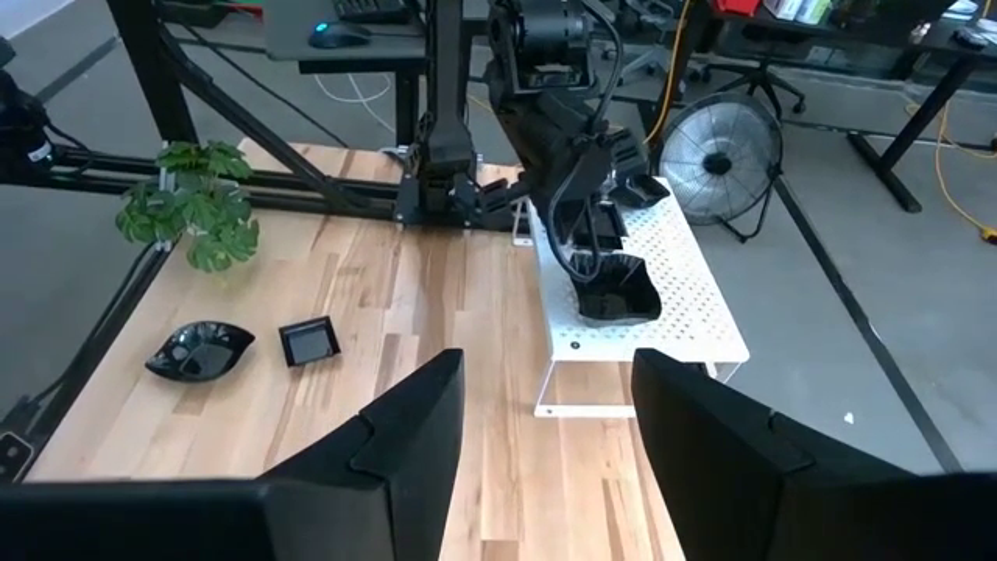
Width-wise, the small square black plate at <309, 343> comes in at 0.06 meters.
